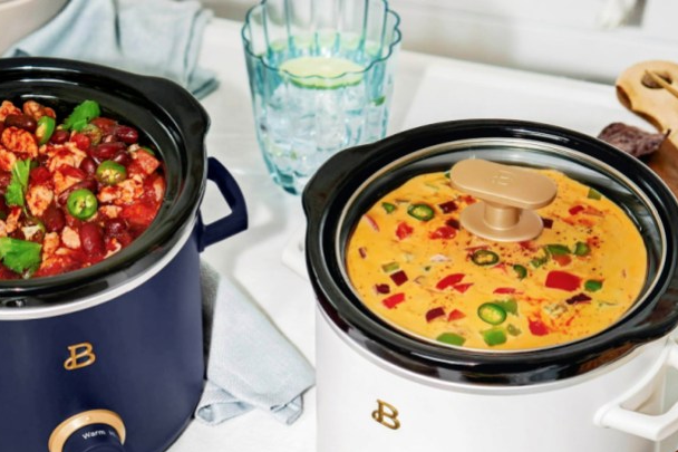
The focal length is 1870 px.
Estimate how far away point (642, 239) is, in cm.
106.6
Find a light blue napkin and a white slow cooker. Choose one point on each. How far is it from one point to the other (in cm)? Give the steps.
Light blue napkin: at (247, 358), depth ≈ 121.2 cm
White slow cooker: at (494, 409), depth ≈ 99.4 cm
Difference in the image plane ≈ 14.1 cm
Depth difference = 121.2 − 99.4 = 21.8 cm
Straight-line distance = √(difference in the image plane² + depth difference²) = √(14.1² + 21.8²) = 26.0 cm
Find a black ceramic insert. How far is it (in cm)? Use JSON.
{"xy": [504, 146], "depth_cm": 112.4}
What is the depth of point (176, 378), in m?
1.147
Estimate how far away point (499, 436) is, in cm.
100.7
